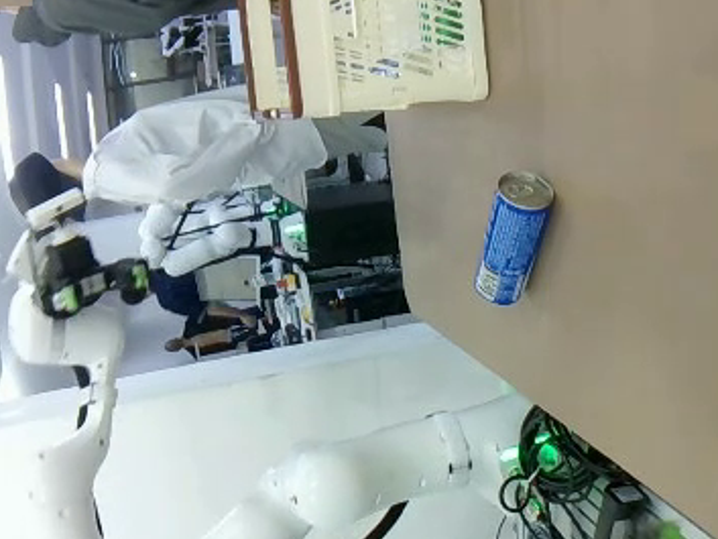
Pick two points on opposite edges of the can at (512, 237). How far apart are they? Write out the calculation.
True size ≈ 5.1 cm
Edge pixels: (486, 231), (539, 245)
Size in the image = √((539 − 486)² + (245 − 231)²) = 55 px
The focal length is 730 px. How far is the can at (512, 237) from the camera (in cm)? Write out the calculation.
Distance = focal length × true size ÷ size in the image = 730 × 5.1 ÷ 55 = 67.7 cm
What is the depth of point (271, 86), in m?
0.96
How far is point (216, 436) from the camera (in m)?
1.96
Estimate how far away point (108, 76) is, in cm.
674.5
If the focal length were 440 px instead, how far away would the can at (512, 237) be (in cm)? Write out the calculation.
Distance = focal length × true size ÷ size in the image = 440 × 5.1 ÷ 55 = 40.8 cm
